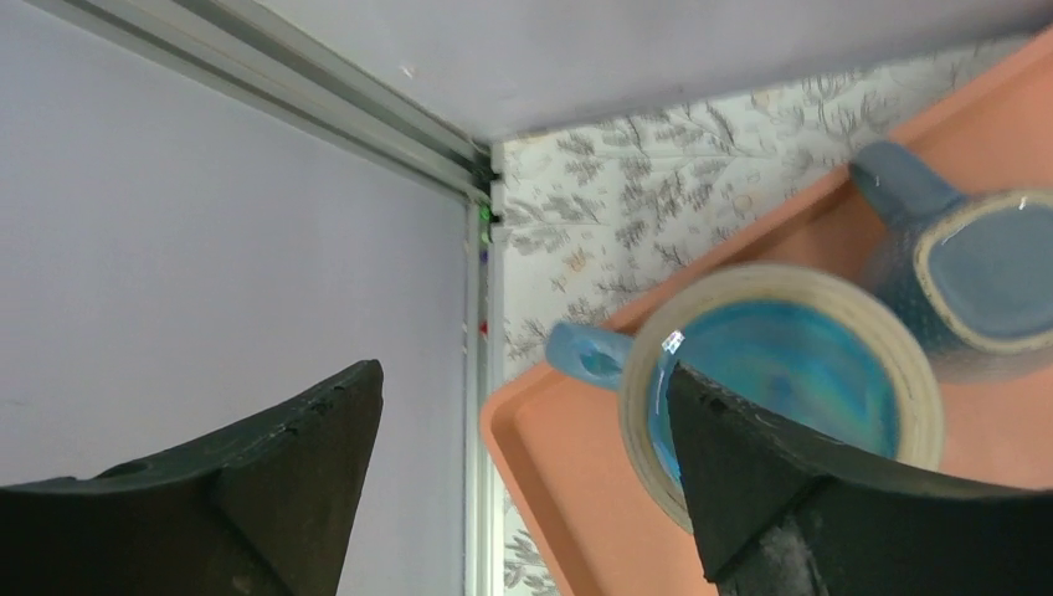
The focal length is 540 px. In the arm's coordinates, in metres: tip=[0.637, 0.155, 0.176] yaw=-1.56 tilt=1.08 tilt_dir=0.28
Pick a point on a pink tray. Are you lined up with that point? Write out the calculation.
Pink tray: at (558, 496)
Where the gripper would land if lowered straight down: (648, 375)
Gap right in the picture: about -0.051 m
Gap up in the picture: about -0.064 m
Picture right, in the arm's axes = (cos(yaw), sin(yaw)) = (cos(-1.56), sin(-1.56)) = (0.011, -1.000)
Picture up, in the arm's axes = (-sin(yaw), cos(yaw)) = (1.000, 0.011)
Move = gap right * picture right + gap up * picture up = -0.051 * (0.011, -1.000) + (-0.064) * (1.000, 0.011) = (-0.065, 0.050) m
Target = tip + move = (0.637, 0.155) + (-0.065, 0.050) = (0.572, 0.205) m
Length of the move = sqrt((-0.065)^2 + 0.050^2) = 0.082 m
Lined up (within 0.02 m)? 0.082 >= 0.02, so no
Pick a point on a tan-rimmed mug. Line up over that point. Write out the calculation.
Tan-rimmed mug: at (795, 371)
Where the gripper would land if lowered straight down: (648, 375)
Gap right in the picture: about 0.069 m
Gap up in the picture: about -0.001 m
Picture right, in the arm's axes = (cos(yaw), sin(yaw)) = (cos(-1.56), sin(-1.56)) = (0.011, -1.000)
Picture up, in the arm's axes = (-sin(yaw), cos(yaw)) = (1.000, 0.011)
Move = gap right * picture right + gap up * picture up = 0.069 * (0.011, -1.000) + (-0.001) * (1.000, 0.011) = (0.000, -0.069) m
Target = tip + move = (0.637, 0.155) + (0.000, -0.069) = (0.637, 0.086) m
Length of the move = sqrt(0.000^2 + (-0.069)^2) = 0.069 m
Already lined up (within 0.02 m)? 0.069 >= 0.02, so no
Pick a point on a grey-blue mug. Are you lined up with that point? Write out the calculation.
Grey-blue mug: at (994, 267)
Where the gripper would land if lowered straight down: (648, 375)
Gap right in the picture: about 0.120 m
Gap up in the picture: about 0.029 m
Picture right, in the arm's axes = (cos(yaw), sin(yaw)) = (cos(-1.56), sin(-1.56)) = (0.011, -1.000)
Picture up, in the arm's axes = (-sin(yaw), cos(yaw)) = (1.000, 0.011)
Move = gap right * picture right + gap up * picture up = 0.120 * (0.011, -1.000) + 0.029 * (1.000, 0.011) = (0.030, -0.120) m
Target = tip + move = (0.637, 0.155) + (0.030, -0.120) = (0.667, 0.035) m
Length of the move = sqrt(0.030^2 + (-0.120)^2) = 0.124 m
Lined up (within 0.02 m)? 0.124 >= 0.02, so no
